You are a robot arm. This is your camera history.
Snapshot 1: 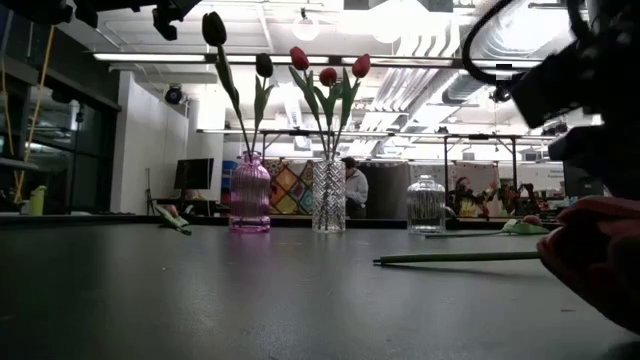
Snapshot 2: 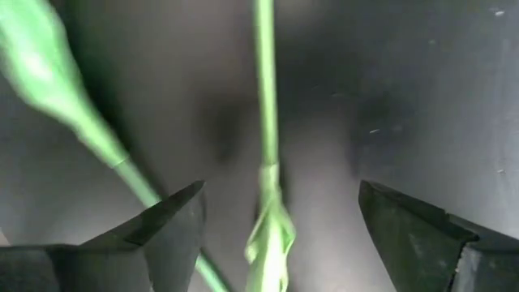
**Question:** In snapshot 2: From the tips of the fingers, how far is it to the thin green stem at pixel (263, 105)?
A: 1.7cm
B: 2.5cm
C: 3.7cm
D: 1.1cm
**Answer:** C

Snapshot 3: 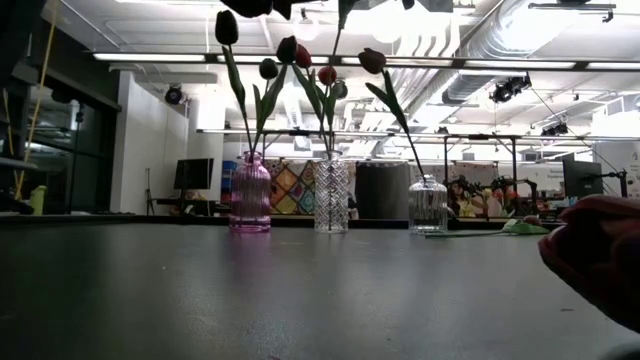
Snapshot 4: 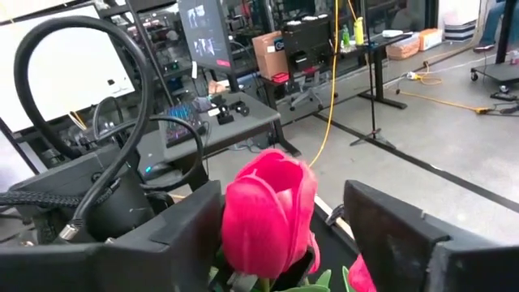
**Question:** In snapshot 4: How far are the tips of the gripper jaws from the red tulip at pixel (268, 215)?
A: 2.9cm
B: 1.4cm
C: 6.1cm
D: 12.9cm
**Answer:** A

